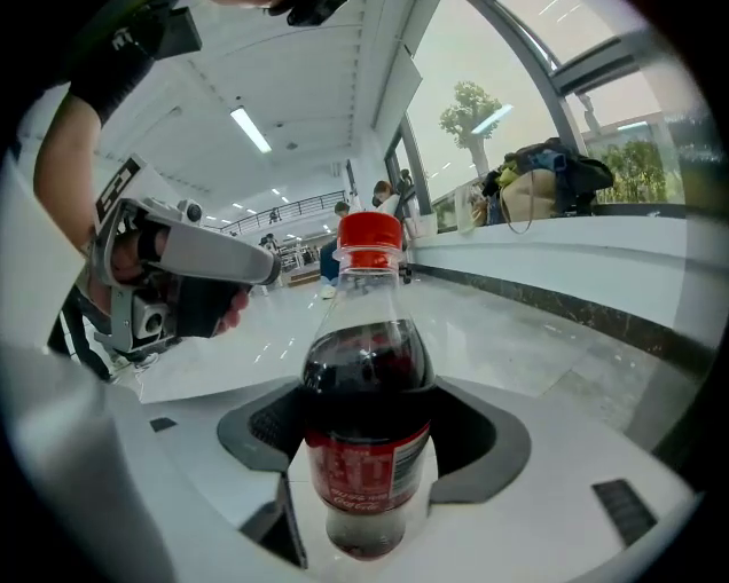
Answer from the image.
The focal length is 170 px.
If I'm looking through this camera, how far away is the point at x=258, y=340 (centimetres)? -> approximately 94.5 cm
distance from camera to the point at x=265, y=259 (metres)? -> approximately 0.103 m
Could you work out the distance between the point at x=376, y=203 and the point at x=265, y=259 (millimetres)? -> approximately 2380 mm
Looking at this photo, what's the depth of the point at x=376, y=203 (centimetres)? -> approximately 216.6 cm
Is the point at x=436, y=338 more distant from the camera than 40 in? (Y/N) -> N
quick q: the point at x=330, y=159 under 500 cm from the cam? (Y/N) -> Y
